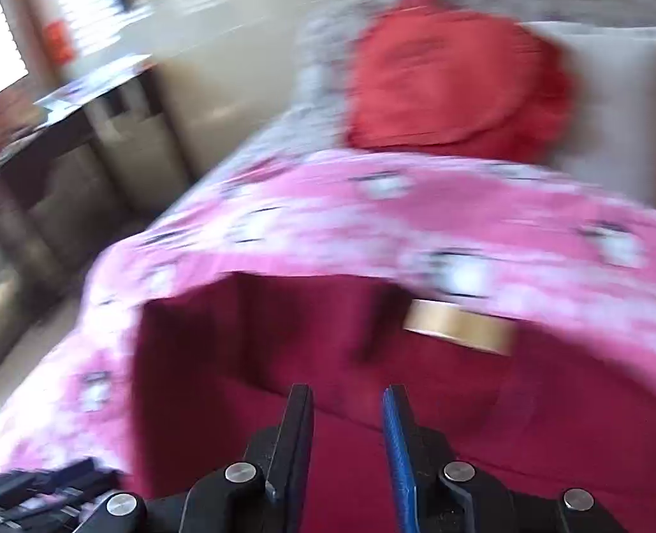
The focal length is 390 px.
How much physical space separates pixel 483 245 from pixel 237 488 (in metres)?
0.243

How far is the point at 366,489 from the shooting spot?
7.22 inches

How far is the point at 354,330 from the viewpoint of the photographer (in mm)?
228

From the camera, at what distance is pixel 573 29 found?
482mm

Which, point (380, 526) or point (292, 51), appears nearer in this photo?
point (380, 526)

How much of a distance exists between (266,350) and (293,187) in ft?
0.600

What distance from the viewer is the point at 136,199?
221.6 centimetres

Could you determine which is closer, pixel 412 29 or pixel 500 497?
pixel 500 497

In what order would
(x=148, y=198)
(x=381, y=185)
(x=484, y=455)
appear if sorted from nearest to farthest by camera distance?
1. (x=484, y=455)
2. (x=381, y=185)
3. (x=148, y=198)

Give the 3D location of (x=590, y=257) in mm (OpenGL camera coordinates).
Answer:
(175, 9, -222)

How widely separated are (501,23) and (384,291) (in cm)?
50.2

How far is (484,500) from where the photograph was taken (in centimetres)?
6.0

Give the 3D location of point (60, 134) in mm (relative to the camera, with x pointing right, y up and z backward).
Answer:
(-1013, 522, -1181)

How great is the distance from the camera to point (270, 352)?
243 millimetres

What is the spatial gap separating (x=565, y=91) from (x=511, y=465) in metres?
0.515

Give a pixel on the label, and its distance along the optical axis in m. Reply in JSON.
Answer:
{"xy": [458, 329], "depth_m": 0.204}

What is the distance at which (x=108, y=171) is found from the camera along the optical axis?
83.16 inches

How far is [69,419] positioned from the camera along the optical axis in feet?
0.982
